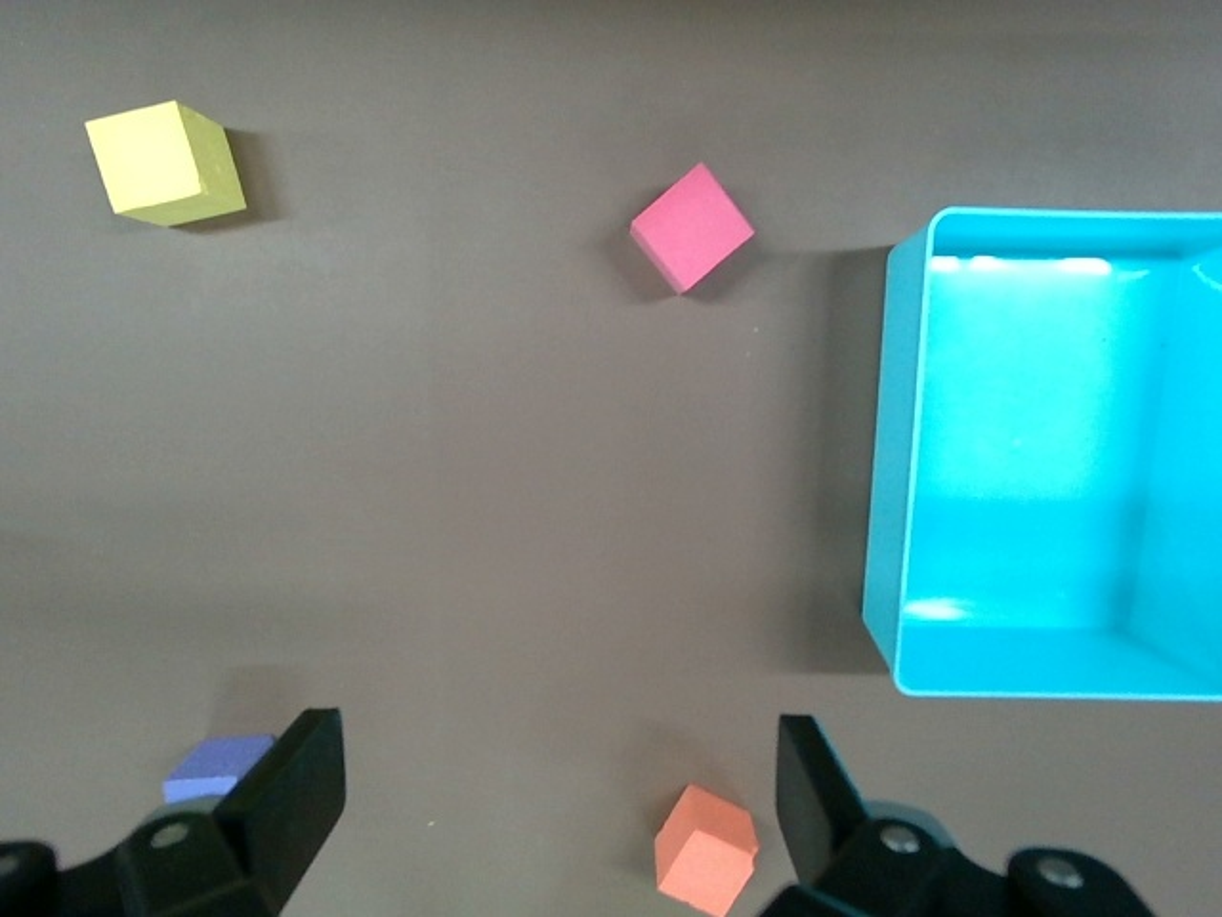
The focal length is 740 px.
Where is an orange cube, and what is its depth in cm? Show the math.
Pixel: (707, 845)
Endpoints: (660, 829), (749, 874)
Size in the image = √((749 − 660)² + (874 − 829)²) = 100 px
Actual size ≈ 8.0 cm
Distance from the camera = focal length × actual size / size in the image = 740 × 8.0 / 100 = 59.2 cm
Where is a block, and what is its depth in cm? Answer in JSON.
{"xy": [163, 157], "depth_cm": 48.8}
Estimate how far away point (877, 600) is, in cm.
55.4
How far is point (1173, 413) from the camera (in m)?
0.554
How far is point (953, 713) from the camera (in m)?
0.615
